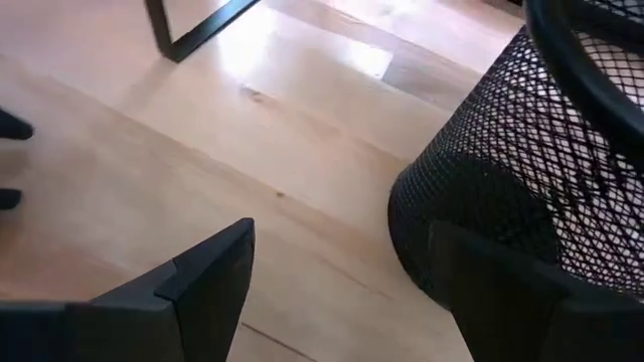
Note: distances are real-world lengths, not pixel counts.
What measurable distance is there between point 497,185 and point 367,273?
0.062 m

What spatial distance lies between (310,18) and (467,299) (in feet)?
0.619

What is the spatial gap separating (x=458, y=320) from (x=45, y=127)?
0.177m

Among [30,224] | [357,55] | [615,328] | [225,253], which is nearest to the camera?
[615,328]

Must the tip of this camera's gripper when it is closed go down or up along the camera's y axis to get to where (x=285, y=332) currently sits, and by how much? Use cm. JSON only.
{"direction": "down", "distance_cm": 3.6}

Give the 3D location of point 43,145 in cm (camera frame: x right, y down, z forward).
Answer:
(-11.7, -1.5, 13.7)

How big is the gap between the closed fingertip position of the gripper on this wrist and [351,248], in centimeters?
3.0

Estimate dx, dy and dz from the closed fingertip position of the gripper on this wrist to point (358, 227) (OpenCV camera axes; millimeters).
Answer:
(6, 2, 33)

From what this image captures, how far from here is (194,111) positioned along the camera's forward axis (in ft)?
0.520

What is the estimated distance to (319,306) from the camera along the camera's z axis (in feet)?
0.406

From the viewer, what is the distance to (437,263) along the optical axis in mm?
102

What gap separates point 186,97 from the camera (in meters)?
0.162

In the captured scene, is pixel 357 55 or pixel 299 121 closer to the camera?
pixel 299 121

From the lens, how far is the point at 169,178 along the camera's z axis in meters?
0.139

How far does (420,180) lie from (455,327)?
0.060 meters

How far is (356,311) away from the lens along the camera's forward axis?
125 millimetres

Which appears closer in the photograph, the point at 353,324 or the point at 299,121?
the point at 353,324

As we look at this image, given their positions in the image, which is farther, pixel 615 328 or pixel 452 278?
pixel 452 278

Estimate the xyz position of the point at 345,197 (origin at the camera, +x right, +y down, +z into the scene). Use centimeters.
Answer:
(1.1, 0.8, 14.9)

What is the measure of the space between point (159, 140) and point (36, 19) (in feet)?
0.342

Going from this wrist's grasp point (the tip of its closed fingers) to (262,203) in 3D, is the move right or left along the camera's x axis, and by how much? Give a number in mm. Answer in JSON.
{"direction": "left", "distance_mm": 36}

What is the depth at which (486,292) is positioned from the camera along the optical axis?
7.7cm

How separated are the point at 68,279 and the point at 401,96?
0.175m

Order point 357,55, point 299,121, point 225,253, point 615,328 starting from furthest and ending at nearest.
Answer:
point 357,55, point 299,121, point 225,253, point 615,328

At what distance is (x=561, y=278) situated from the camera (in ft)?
0.222

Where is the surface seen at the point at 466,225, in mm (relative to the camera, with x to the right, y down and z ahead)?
(47, 15, 105)

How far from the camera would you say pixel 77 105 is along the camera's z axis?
0.150 meters
